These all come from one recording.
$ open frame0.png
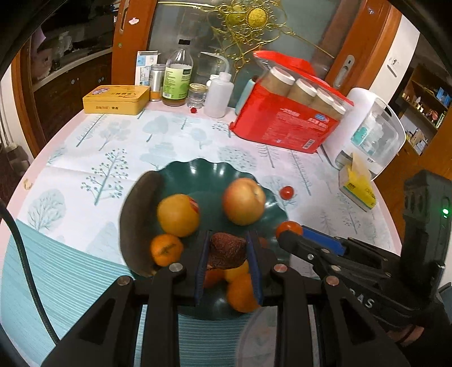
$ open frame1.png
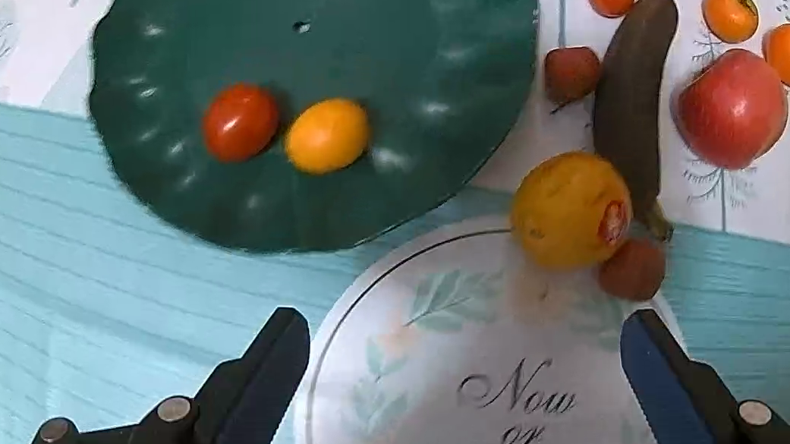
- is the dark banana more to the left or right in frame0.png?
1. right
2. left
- 2
